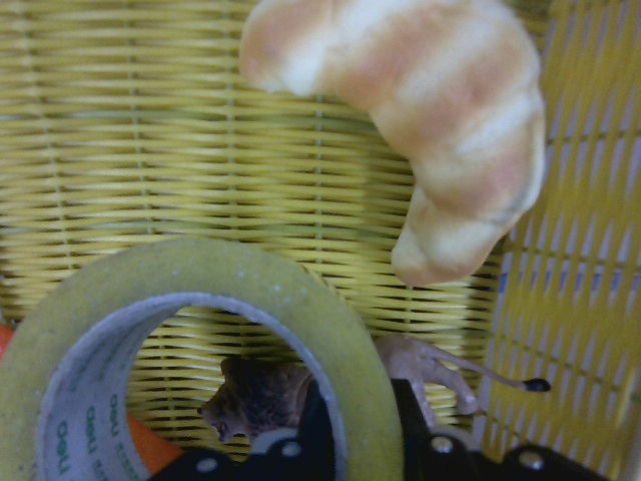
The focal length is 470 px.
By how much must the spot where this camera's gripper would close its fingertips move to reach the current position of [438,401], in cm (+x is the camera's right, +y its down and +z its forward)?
(4.3, 1.8, 6.2)

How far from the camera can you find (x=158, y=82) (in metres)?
0.162

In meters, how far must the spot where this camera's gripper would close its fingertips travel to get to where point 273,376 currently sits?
0.041

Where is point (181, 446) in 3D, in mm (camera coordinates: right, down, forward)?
(-67, 98, 223)

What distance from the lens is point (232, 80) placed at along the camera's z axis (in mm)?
163

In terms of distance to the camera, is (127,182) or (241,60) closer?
(241,60)

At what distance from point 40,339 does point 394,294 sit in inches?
5.07

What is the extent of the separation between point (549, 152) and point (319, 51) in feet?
0.306

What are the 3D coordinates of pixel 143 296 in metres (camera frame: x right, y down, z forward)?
(-0.048, 0.015, 0.125)

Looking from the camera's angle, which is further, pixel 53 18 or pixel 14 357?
pixel 53 18

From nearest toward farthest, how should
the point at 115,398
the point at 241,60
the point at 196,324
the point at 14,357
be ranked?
the point at 14,357
the point at 241,60
the point at 115,398
the point at 196,324

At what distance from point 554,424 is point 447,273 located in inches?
3.09

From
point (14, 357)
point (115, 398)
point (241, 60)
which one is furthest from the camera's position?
point (115, 398)

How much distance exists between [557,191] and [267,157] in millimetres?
106

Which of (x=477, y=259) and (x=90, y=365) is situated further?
(x=477, y=259)

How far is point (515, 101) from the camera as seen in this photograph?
135 millimetres

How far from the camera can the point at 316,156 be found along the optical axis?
175mm

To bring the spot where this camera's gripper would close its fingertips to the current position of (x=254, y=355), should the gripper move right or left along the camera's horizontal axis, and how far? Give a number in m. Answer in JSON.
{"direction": "left", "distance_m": 0.042}

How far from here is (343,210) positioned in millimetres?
182

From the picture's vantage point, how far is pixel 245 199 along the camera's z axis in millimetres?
180

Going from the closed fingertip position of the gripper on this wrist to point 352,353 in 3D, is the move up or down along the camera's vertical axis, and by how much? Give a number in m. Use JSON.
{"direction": "up", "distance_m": 0.027}

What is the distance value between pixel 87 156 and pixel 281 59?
0.086 meters

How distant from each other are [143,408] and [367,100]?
0.556 feet

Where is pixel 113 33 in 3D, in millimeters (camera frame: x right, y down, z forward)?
(-70, -70, 156)

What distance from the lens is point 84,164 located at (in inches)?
6.78

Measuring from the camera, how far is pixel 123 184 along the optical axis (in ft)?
0.576

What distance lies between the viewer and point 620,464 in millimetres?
158
